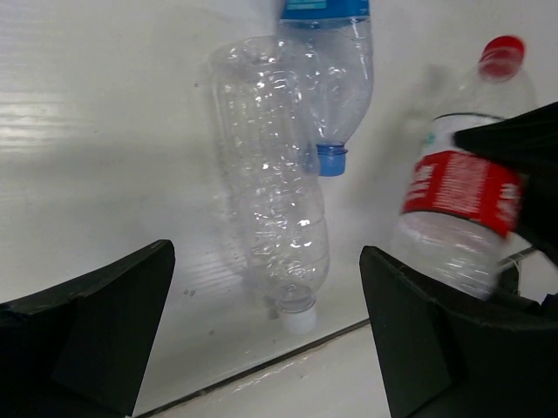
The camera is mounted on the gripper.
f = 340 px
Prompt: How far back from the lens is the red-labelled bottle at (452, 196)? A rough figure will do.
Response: 9 inches

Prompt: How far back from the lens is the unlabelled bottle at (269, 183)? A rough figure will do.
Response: 10 inches

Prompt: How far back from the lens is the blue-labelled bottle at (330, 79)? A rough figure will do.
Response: 10 inches

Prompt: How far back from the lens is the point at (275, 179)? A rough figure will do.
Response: 10 inches

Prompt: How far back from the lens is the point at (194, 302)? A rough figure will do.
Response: 10 inches

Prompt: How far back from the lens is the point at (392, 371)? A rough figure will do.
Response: 4 inches

